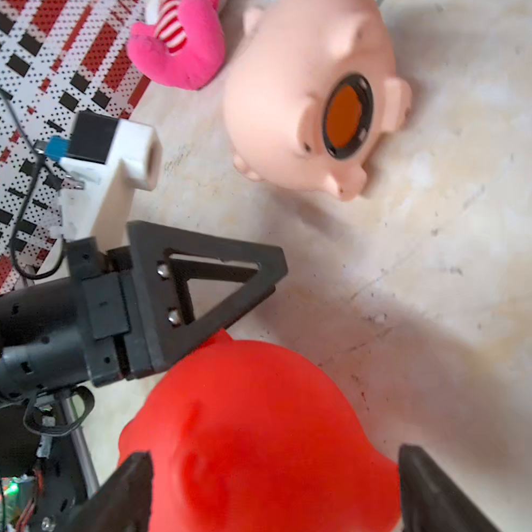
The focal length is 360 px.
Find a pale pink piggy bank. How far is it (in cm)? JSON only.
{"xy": [315, 90], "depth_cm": 19.1}
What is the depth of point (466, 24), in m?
0.24
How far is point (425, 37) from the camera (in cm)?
26.2
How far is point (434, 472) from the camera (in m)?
0.09
